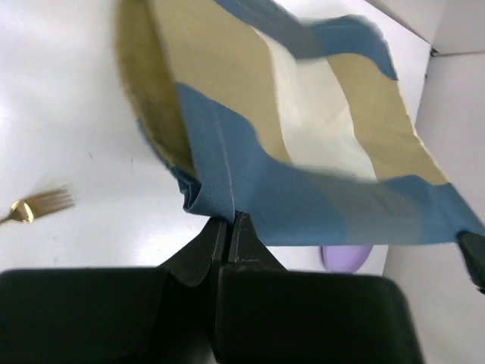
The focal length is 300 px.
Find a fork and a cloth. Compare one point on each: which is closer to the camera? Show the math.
Fork: at (26, 210), depth ~ 29.5 cm
Cloth: at (322, 138), depth ~ 51.5 cm
Comparison: 29.5 < 51.5
Closer: fork
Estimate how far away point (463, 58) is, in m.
0.757
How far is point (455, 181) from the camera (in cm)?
77.2
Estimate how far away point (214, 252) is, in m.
0.093
